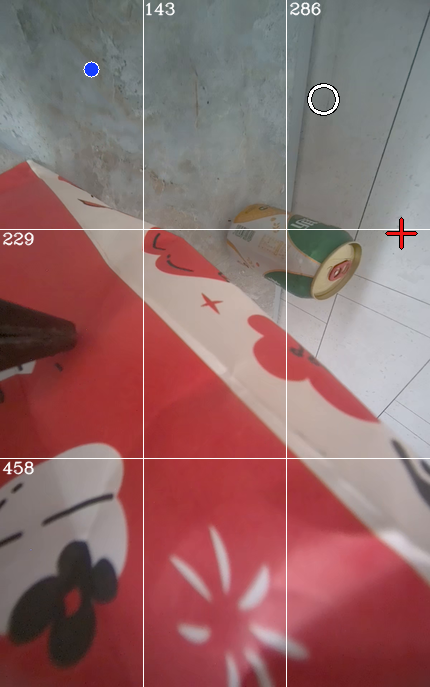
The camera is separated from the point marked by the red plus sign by 24 cm.
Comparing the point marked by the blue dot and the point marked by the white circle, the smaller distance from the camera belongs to the point marked by the blue dot.
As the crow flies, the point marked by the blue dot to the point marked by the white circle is 20 cm.
